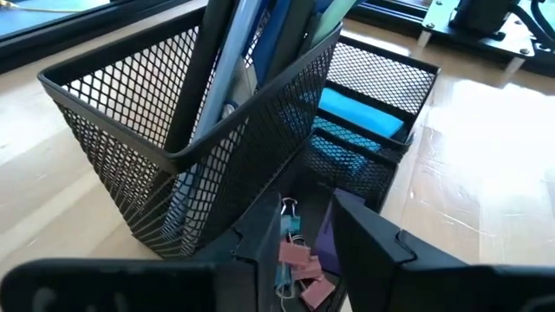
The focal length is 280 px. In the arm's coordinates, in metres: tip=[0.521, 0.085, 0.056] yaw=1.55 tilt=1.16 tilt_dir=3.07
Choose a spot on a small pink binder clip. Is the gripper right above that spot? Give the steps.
Small pink binder clip: pixel (310, 271)
Where the gripper would land: (289, 262)
Offset right in the image ≈ 0.011 m
Offset up in the image ≈ -0.002 m
Image right, in the arm's axes = (cos(yaw), sin(yaw)) = (cos(1.55), sin(1.55)) = (0.021, 1.000)
Image up, in the arm's axes = (-sin(yaw), cos(yaw)) = (-1.000, 0.021)
Move = offset right · image right + offset up · image up = 0.011 · (0.021, 1.000) + (-0.002) · (-1.000, 0.021) = (0.002, 0.011) m
New position = tip + move = (0.521, 0.085) + (0.002, 0.011) = (0.523, 0.096) m
Length of the move = √(0.002² + 0.011²) = 0.011 m
Lined up (within 0.02 m)? 0.011 < 0.02, so yes
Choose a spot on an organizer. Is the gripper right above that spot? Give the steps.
Organizer: pixel (110, 126)
Where the gripper would land: (289, 262)
Offset right in the image ≈ -0.058 m
Offset up in the image ≈ -0.009 m, ignoring height (the point only appears above the landing spot because of the viewpoint)
Image right, in the arm's axes = (cos(yaw), sin(yaw)) = (cos(1.55), sin(1.55)) = (0.021, 1.000)
Image up, in the arm's axes = (-sin(yaw), cos(yaw)) = (-1.000, 0.021)
Move = offset right · image right + offset up · image up = -0.058 · (0.021, 1.000) + (-0.009) · (-1.000, 0.021) = (0.008, -0.058) m
New position = tip + move = (0.521, 0.085) + (0.008, -0.058) = (0.529, 0.027) m
Length of the move = √(0.008² + (-0.058)²) = 0.059 m
Lined up (within 0.02 m)? 0.059 ≥ 0.02, so no
